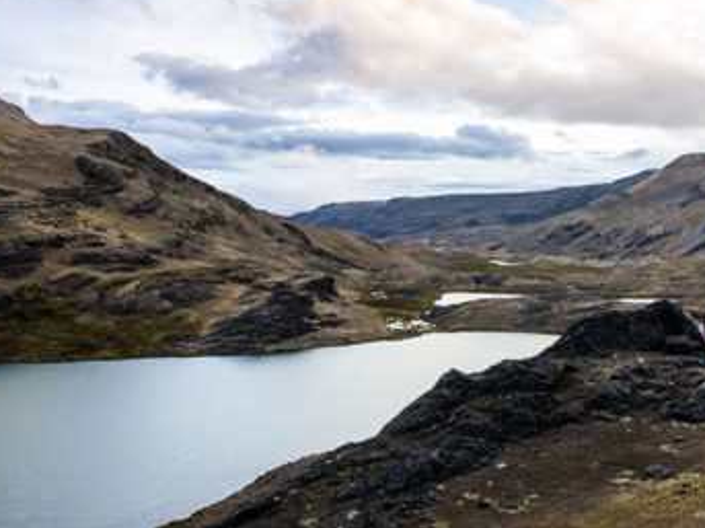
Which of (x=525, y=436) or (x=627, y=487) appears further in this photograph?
(x=525, y=436)

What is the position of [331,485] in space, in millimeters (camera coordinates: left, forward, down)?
(921, 47647, 14546)

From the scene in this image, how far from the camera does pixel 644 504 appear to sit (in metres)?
32.9

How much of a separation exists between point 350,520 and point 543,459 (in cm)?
1222

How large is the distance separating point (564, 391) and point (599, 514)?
17.7 metres

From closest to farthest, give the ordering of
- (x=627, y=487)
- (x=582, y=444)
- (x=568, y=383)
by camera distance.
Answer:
(x=627, y=487), (x=582, y=444), (x=568, y=383)

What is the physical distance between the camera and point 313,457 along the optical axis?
2637 inches

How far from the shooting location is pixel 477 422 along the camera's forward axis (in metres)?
47.0

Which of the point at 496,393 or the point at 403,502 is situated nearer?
the point at 403,502

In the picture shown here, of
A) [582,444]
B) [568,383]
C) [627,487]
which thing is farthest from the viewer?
[568,383]

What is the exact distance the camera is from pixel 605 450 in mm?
42367

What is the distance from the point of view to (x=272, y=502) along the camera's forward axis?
46968 millimetres

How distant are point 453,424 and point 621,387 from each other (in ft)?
42.0

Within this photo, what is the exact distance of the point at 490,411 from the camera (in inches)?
1907

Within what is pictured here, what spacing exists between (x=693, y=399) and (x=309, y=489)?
2634 cm

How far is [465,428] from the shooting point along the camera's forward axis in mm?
46971

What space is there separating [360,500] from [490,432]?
9377mm

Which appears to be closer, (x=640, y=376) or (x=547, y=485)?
(x=547, y=485)

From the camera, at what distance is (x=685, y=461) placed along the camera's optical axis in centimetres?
3772

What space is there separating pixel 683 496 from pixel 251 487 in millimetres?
41064

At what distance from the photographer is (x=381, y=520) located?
4078cm

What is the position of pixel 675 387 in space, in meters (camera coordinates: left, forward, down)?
(-23.98, 48.46, 9.41)

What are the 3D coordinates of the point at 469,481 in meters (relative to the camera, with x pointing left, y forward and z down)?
(-7.31, 42.29, 13.26)
